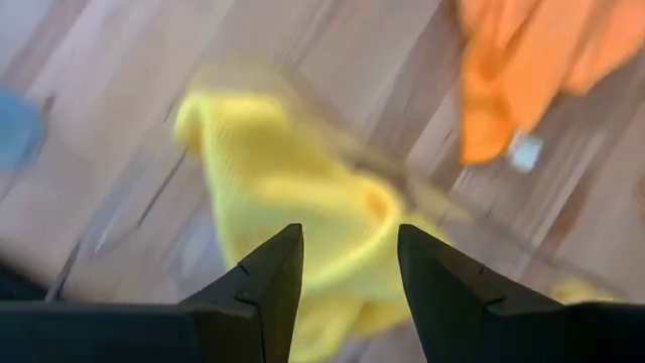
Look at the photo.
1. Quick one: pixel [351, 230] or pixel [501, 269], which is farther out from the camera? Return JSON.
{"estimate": "pixel [501, 269]"}
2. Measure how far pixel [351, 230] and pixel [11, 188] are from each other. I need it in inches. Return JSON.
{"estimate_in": 9.9}
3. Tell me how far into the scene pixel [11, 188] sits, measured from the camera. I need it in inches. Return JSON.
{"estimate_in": 9.4}
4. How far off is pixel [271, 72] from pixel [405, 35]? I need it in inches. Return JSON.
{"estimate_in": 4.3}
